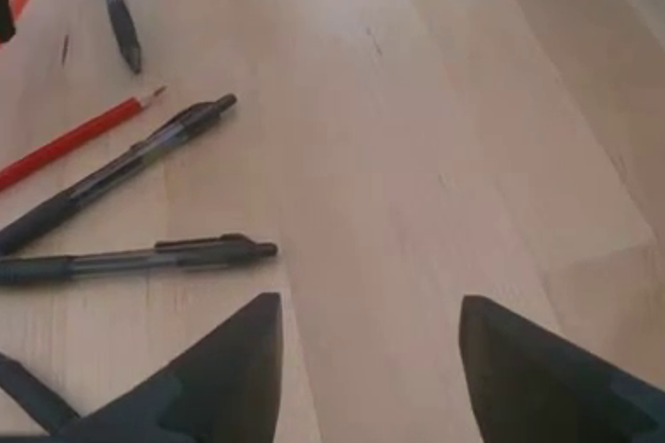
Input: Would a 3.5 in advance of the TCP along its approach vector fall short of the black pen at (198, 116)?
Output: Yep
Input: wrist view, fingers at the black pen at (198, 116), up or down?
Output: Up
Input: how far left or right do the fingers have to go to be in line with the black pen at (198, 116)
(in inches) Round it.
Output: Left 3 in
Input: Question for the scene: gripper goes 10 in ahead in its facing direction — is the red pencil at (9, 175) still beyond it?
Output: Nope
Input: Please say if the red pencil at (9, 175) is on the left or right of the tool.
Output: Left
